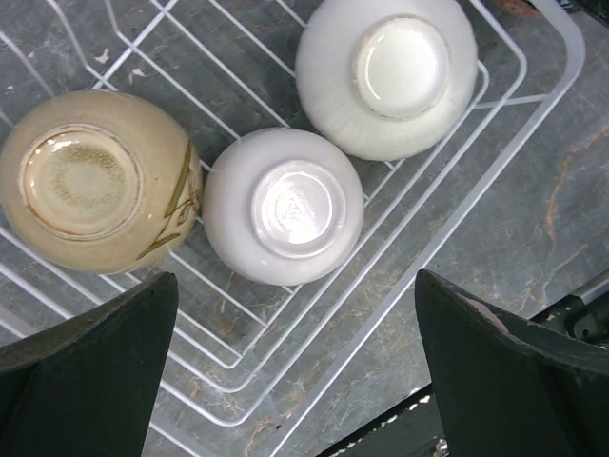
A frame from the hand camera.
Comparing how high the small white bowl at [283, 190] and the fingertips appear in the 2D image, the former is higher.
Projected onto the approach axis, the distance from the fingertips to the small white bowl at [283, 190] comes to 8.9 cm.
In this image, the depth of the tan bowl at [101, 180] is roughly 21.1 cm.
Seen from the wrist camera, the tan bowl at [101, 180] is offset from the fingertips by 10.0 cm left.
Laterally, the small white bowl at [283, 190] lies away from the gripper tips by 0.7 cm left.
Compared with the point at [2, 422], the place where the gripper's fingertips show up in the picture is higher.
